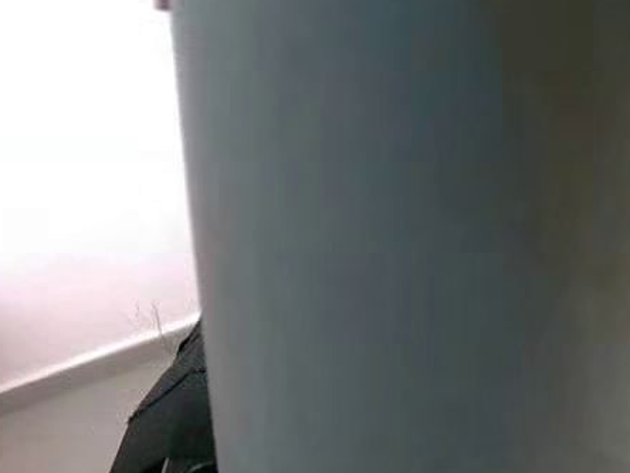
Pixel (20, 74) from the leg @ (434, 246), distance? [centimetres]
~117.9 centimetres
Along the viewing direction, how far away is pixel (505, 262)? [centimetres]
~4.8 centimetres
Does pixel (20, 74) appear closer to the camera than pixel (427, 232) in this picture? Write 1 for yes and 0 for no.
0
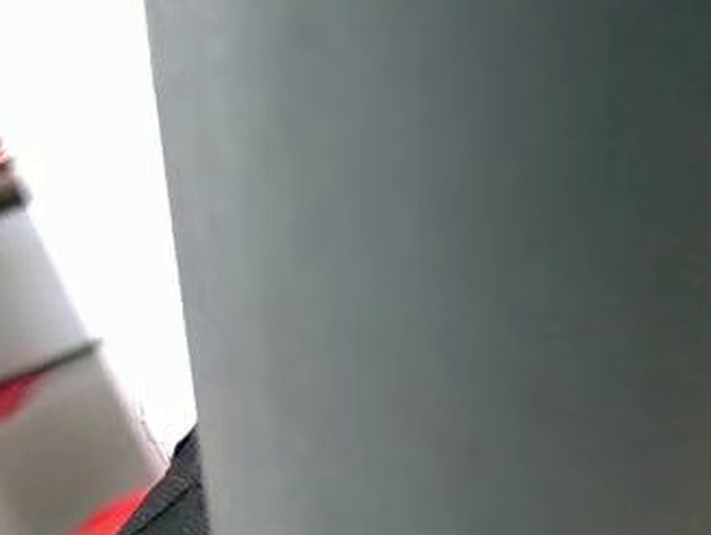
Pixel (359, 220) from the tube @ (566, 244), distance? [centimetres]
~1.1 centimetres
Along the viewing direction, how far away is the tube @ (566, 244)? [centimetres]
~4.6 centimetres
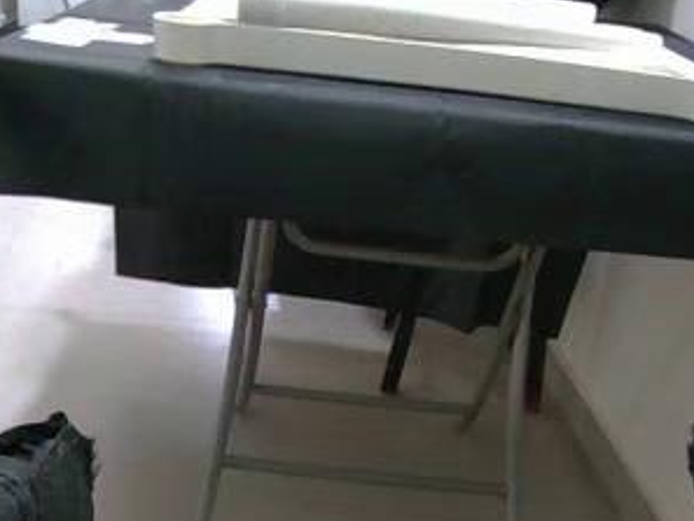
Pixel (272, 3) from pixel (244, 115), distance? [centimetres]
~13.0 centimetres
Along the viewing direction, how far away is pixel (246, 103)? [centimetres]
~75.8 centimetres
